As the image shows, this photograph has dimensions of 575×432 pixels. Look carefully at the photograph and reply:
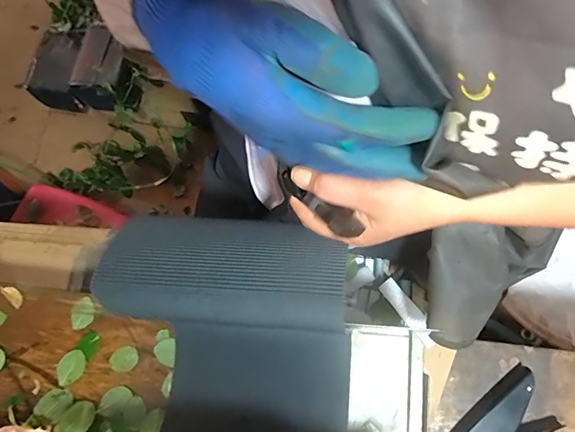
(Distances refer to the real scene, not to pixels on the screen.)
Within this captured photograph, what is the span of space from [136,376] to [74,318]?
10.7 cm

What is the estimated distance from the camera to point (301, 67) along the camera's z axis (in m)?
0.218

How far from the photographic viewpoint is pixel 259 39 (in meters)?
0.223

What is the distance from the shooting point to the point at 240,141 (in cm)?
50.4

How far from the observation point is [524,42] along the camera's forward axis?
0.174 m

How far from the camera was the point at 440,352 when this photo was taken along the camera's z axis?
492mm

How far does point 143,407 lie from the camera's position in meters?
0.496

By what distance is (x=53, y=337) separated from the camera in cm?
53.0

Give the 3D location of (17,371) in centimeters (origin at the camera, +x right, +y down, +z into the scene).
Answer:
(-31.7, 18.5, 52.0)

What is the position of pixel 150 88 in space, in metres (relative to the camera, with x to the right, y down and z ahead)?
(-0.385, -0.363, 1.224)

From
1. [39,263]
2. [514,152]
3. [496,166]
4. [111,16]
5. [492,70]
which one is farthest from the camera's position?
[39,263]

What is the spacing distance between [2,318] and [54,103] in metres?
1.086

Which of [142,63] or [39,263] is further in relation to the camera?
[142,63]

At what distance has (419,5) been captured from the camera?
0.191m

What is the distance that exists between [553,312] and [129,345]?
2.941 feet

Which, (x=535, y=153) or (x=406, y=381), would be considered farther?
(x=406, y=381)

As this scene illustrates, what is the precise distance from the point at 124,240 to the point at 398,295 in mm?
307

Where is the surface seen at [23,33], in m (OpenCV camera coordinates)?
(-0.952, -0.664, 1.613)

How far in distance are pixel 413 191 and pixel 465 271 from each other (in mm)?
124

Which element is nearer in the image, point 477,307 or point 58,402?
point 477,307

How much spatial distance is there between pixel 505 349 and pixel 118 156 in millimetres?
1253

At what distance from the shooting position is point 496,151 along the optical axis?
0.223 meters

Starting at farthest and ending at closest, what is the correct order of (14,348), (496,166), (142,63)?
(142,63), (14,348), (496,166)
